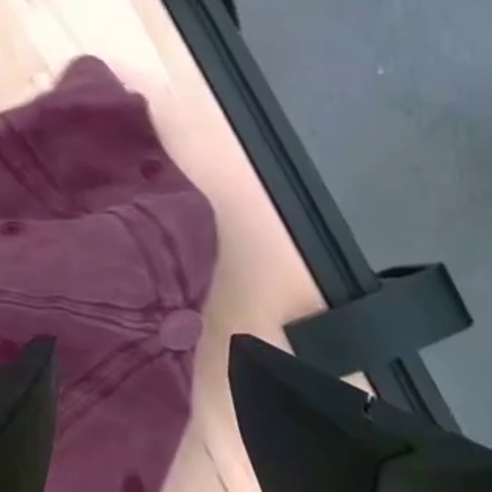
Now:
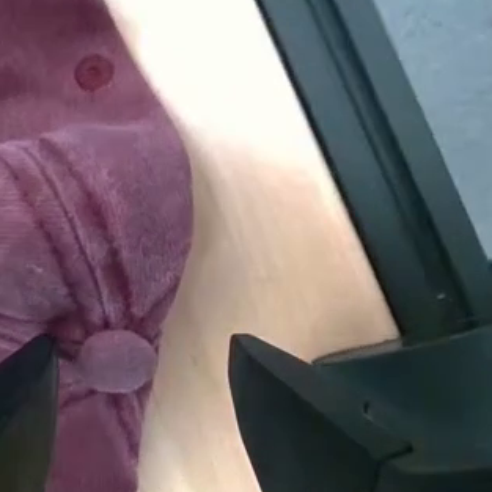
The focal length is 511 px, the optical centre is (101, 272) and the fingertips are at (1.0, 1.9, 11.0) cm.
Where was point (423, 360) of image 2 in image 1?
[340, 317]
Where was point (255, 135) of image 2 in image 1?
[238, 195]
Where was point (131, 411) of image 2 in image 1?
[188, 361]
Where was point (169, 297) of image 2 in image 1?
[207, 287]
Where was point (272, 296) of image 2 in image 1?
[255, 288]
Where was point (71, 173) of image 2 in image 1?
[154, 220]
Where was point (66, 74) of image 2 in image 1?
[135, 171]
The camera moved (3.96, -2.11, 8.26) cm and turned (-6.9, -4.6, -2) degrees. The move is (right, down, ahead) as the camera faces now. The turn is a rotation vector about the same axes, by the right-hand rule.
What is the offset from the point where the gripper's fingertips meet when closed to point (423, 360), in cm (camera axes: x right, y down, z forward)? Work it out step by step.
Same point in image 1: (340, 317)
Lens distortion: small
With the camera's turn undone = (340, 317) rotated by (6.9, 4.6, 2) degrees = (390, 265)
Shift in y = 265 - 360 = -95 px
Pixels from centre = 265 - 272 = -7 px
Depth = (focal length × move down - pixels from centre × move ahead) / shift = (511 × (-2.11) - (-7) × 8.26) / (-95) = (-1078.21 - (-57.82)) / (-95) = -1020.39 / (-95) = 10.7 cm
Right of the camera = (x - centre x) × depth / focal length = (423 - 101) × 10.7 / 511 = 6.7 cm
Down from the camera = (y - centre y) × depth / focal length = (360 - 272) × 10.7 / 511 = 1.8 cm
From the fingertips = (right, down, depth) - fingertips = (6.7, 1.8, 10.7) - (1.0, 1.9, 11.0) = (5.7, -0.1, -0.3) cm
Would the fingertips close on that exact spot? no
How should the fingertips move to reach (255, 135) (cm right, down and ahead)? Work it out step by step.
Same point in image 1: (238, 195)
Lens distortion: small
With the camera's turn undone = (238, 195) rotated by (6.9, 4.6, 2) degrees = (291, 134)
Shift in x = 291 - 255 = 36 px
Pixels from centre = 291 - 101 = 190 px
Depth = (focal length × move right - pixels from centre × move ahead) / shift = (511 × 3.96 - 190 × 8.26) / 36 = (2023.56 - 1569.4) / 36 = 454.16 / 36 = 12.6 cm
Right of the camera = (x - centre x) × depth / focal length = (255 - 101) × 12.6 / 511 = 3.8 cm
Down from the camera = (y - centre y) × depth / focal length = (135 - 272) × 12.6 / 511 = -3.4 cm
From the fingertips = (right, down, depth) - fingertips = (3.8, -3.4, 12.6) - (1.0, 1.9, 11.0) = (2.8, -5.3, 1.6) cm
Would the fingertips close on that exact spot? no
